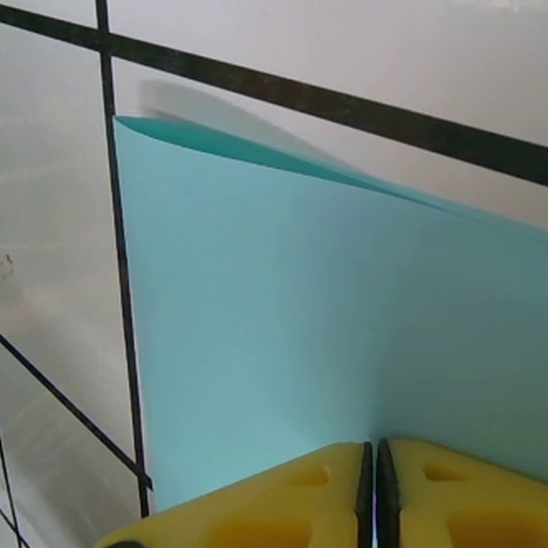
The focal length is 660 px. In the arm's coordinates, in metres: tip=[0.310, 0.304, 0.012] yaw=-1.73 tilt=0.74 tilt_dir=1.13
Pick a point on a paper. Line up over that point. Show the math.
Paper: pixel (416, 325)
Where the gripper would land: (386, 469)
Error right in the picture ≈ 0.006 m
Error up in the picture ≈ 0.024 m
Picture right, in the arm's axes = (cos(yaw), sin(yaw)) = (cos(-1.73), sin(-1.73)) = (-0.159, -0.987)
Picture up, in the arm's axes = (-sin(yaw), cos(yaw)) = (0.987, -0.159)
Move = error right * picture right + error up * picture up = 0.006 * (-0.159, -0.987) + 0.024 * (0.987, -0.159) = (0.023, -0.010) m
Target = tip + move = (0.310, 0.304) + (0.023, -0.010) = (0.333, 0.294) m
Length of the move = sqrt(0.023^2 + (-0.010)^2) = 0.025 m
Lined up to begin with (within 0.02 m)? 0.025 >= 0.02, so no
